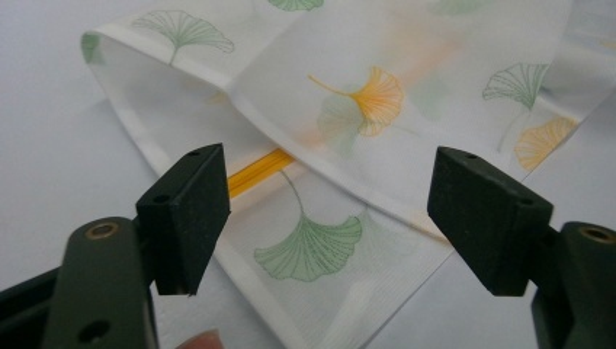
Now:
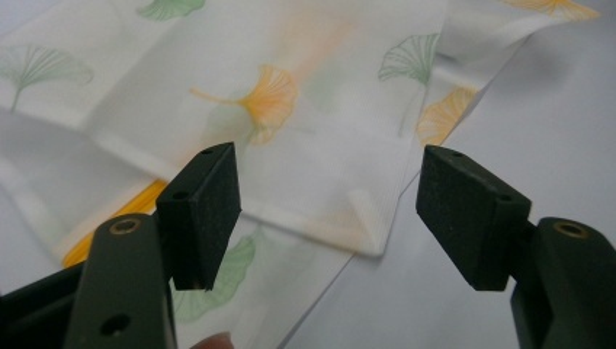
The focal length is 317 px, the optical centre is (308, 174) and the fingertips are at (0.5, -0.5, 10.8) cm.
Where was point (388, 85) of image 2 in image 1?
[491, 104]
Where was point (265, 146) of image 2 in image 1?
[373, 138]
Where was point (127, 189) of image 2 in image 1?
[248, 153]
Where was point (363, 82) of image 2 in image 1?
[467, 97]
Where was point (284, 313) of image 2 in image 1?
[391, 291]
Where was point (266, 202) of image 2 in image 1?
[374, 189]
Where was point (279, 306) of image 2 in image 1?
[386, 284]
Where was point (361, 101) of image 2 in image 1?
[465, 113]
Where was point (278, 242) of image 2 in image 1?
[384, 226]
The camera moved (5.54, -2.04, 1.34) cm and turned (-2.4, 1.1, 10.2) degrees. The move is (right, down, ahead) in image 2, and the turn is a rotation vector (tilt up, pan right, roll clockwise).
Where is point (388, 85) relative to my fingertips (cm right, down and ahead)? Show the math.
Match in image 1: (491, 104)
Lens distortion: small
Corrected for the turn = (491, 104) rotated by (2.4, -1.1, -10.2) degrees = (469, 60)
Disparity in x = 469 - 388 = 81 px
Pixels from centre = 469 - 308 = 161 px
Depth = (focal length × move right - pixels from centre × move ahead) / disparity = (317 × 5.54 - 161 × 1.34) / 81 = (1756.18 - 215.74) / 81 = 1540.44 / 81 = 19.0 cm
Right of the camera = (x - centre x) × depth / focal length = (388 - 308) × 19.0 / 317 = 4.8 cm
Down from the camera = (y - centre y) × depth / focal length = (85 - 174) × 19.0 / 317 = -5.3 cm
From the fingertips = (right, down, depth) - fingertips = (4.8, -5.3, 19.0) - (0.5, -0.5, 10.8) = (4.3, -4.8, 8.2) cm
Would closing now pinch that exact spot? no
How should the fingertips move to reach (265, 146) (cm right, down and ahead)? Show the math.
Match in image 1: (373, 138)
Lens distortion: small
Corrected for the turn = (373, 138) rotated by (2.4, -1.1, -10.2) degrees = (359, 114)
Disparity in x = 359 - 265 = 94 px
Pixels from centre = 359 - 308 = 51 px
Depth = (focal length × move right - pixels from centre × move ahead) / disparity = (317 × 5.54 - 51 × 1.34) / 94 = (1756.18 - 68.34) / 94 = 1687.84 / 94 = 18.0 cm
Right of the camera = (x - centre x) × depth / focal length = (265 - 308) × 18.0 / 317 = -2.4 cm
Down from the camera = (y - centre y) × depth / focal length = (146 - 174) × 18.0 / 317 = -1.6 cm
From the fingertips = (right, down, depth) - fingertips = (-2.4, -1.6, 18.0) - (0.5, -0.5, 10.8) = (-2.9, -1.1, 7.2) cm
Would closing now pinch that exact spot? no
